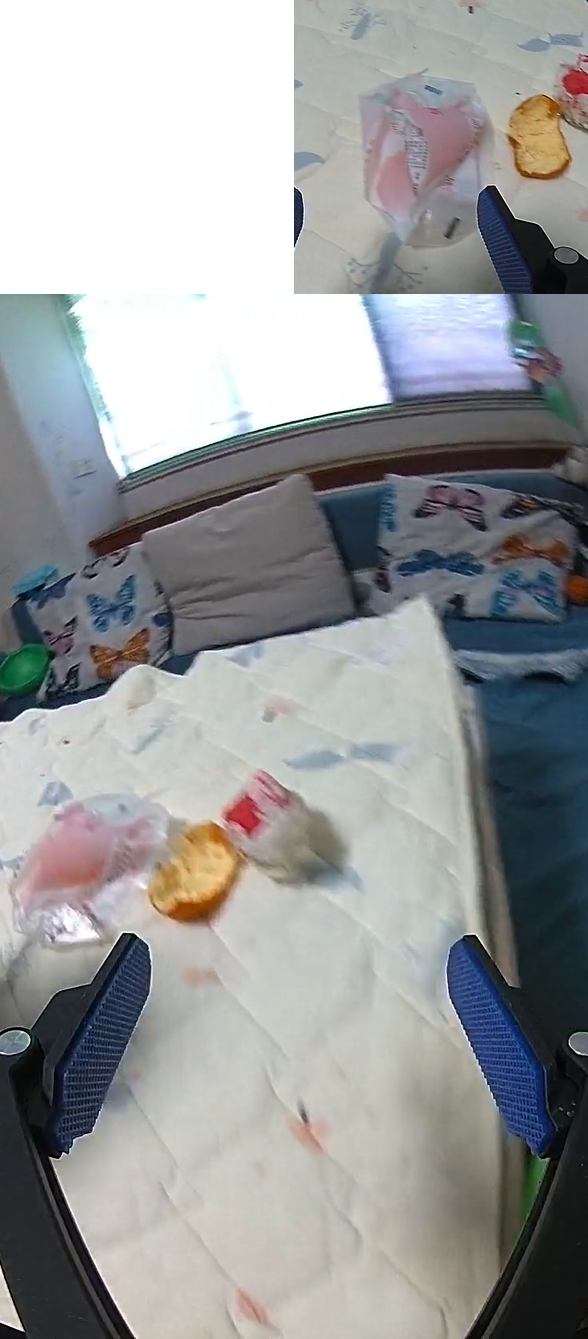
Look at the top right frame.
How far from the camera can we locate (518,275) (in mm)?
83

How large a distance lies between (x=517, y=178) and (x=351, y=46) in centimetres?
20.6

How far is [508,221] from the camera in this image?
10.0 cm

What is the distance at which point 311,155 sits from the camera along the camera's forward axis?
246 millimetres

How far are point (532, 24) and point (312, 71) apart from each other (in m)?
0.253

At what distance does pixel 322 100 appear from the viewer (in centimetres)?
27.6

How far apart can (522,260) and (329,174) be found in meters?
0.187

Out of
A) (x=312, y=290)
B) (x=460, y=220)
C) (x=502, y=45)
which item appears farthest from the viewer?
(x=502, y=45)

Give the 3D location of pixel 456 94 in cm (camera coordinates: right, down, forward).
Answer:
(1.2, -4.1, 26.0)

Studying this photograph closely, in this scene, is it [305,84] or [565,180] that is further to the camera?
[305,84]

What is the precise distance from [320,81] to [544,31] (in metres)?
0.252

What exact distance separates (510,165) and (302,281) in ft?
0.566

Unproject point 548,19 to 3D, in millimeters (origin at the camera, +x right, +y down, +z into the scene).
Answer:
(135, -148, 368)

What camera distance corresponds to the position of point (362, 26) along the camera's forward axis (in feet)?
1.102

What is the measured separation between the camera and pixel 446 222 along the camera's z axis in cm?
22.7

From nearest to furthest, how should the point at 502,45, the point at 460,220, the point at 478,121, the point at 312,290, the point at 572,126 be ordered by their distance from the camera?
the point at 312,290
the point at 460,220
the point at 478,121
the point at 572,126
the point at 502,45

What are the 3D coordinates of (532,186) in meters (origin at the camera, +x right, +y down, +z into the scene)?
(0.070, 0.031, 0.247)

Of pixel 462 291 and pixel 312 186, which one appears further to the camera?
pixel 312 186

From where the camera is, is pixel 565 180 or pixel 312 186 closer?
pixel 312 186

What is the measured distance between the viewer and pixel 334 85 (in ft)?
0.942

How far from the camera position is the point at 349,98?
0.281 m

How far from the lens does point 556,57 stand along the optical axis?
0.331 meters

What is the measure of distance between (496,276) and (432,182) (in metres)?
0.078
